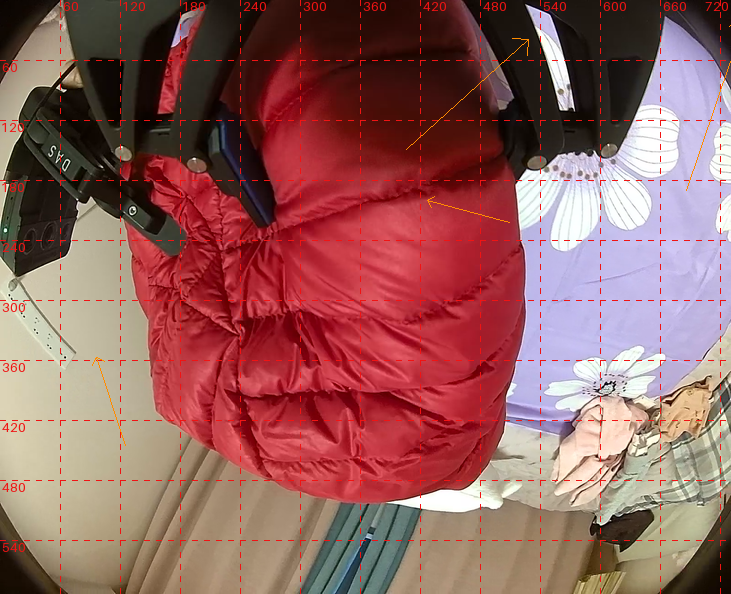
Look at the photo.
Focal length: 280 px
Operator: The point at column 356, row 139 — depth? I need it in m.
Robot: 0.06 metres
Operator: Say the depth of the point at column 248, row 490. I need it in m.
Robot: 1.06 metres
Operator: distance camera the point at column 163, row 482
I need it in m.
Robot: 1.01 metres
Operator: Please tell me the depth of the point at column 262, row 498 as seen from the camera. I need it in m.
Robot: 1.03 metres
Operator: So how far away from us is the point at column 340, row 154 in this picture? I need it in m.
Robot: 0.06 metres
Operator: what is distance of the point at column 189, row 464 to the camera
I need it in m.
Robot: 1.12 metres
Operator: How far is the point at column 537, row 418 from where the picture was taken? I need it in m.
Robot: 0.48 metres
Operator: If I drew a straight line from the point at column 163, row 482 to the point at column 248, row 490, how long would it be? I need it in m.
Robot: 0.57 metres
